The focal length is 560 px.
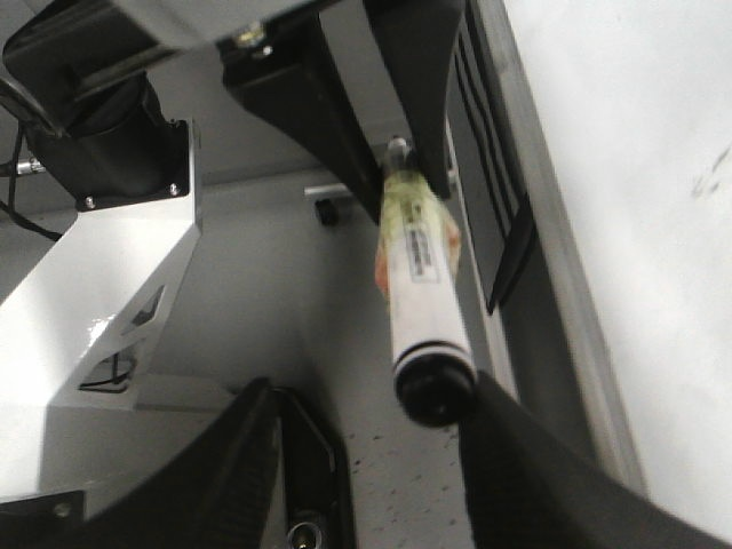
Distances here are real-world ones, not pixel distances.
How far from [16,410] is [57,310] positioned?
0.303 ft

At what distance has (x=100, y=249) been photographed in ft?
1.551

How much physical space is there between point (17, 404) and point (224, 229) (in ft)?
2.924

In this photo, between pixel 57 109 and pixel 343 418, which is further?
pixel 343 418

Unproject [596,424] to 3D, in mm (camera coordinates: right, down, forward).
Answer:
(113, 81, 281)

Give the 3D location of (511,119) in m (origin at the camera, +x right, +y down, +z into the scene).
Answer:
(0.092, -0.093, 0.365)

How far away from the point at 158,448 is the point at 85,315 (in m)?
0.209

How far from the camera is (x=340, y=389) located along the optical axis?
1.136m

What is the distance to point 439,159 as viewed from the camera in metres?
0.168

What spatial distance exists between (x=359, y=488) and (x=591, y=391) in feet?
2.766

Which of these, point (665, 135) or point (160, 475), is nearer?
point (160, 475)

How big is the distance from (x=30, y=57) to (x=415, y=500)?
946 mm

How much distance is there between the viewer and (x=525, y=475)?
78 mm

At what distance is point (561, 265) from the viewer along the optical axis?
31.5 centimetres

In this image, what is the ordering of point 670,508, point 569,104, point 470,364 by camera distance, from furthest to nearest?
point 569,104, point 670,508, point 470,364

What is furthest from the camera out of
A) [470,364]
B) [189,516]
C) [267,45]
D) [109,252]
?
[109,252]

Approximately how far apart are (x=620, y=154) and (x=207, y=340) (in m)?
1.075

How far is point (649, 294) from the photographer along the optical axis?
27.3 centimetres

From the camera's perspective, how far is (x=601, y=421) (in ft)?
0.918

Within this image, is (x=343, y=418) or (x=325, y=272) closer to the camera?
(x=343, y=418)

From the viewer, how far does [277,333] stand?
3.984 feet

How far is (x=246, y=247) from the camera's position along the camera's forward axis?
1323 mm

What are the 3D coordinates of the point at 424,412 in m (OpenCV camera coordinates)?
(0.010, 0.027, 0.100)
